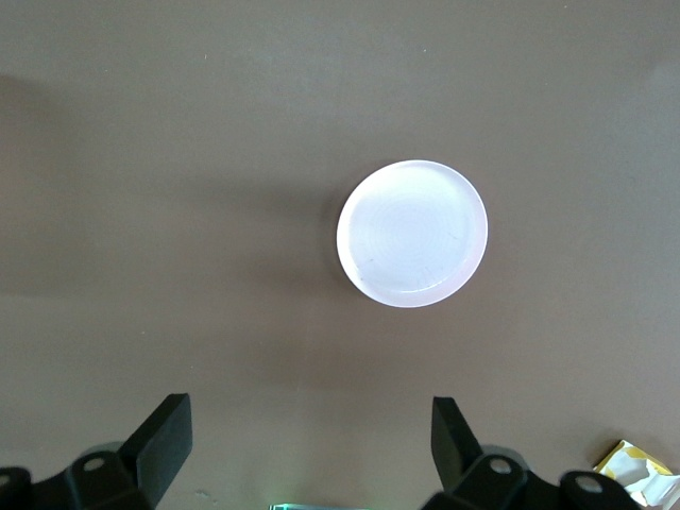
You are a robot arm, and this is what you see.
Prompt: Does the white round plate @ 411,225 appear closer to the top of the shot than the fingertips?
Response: Yes.

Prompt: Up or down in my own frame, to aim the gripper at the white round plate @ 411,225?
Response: Shift up.

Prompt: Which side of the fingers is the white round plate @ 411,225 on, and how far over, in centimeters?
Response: Should be 9.9 cm right.

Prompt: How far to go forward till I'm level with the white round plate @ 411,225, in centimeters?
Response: Looks like 35.1 cm.

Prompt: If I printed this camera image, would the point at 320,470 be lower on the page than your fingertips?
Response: Yes.

